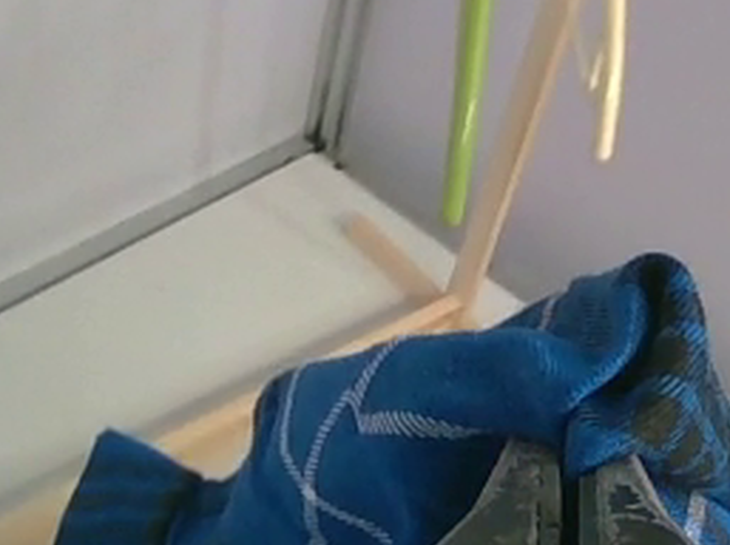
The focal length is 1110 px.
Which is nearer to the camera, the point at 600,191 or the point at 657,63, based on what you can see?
the point at 657,63

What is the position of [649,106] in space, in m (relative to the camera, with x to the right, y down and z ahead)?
(0.235, -0.138, 0.896)

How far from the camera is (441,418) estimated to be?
0.458ft

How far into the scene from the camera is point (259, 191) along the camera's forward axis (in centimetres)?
106.2

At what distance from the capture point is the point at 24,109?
84.8cm

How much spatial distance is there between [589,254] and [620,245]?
0.124ft

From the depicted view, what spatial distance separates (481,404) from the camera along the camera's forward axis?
0.136m

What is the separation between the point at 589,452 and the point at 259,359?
2.621ft

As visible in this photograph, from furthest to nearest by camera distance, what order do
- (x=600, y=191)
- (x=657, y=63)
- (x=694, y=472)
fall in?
(x=600, y=191)
(x=657, y=63)
(x=694, y=472)

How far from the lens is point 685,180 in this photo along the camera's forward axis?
2.966 feet

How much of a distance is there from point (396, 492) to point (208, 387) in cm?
75.8

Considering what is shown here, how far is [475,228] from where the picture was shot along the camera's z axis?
2.908 feet

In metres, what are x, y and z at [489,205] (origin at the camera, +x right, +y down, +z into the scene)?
(0.098, -0.052, 0.862)

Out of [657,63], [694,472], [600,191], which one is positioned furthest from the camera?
[600,191]

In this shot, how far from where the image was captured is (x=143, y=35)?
0.891 m

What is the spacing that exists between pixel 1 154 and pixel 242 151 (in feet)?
0.893

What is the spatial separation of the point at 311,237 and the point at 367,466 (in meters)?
0.888

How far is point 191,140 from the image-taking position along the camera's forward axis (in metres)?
1.016

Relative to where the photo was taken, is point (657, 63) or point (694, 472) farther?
point (657, 63)

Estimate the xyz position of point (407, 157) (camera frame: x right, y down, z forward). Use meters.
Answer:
(0.045, -0.114, 1.117)

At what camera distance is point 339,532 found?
14.4 cm

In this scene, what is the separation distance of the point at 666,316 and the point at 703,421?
0.047 feet
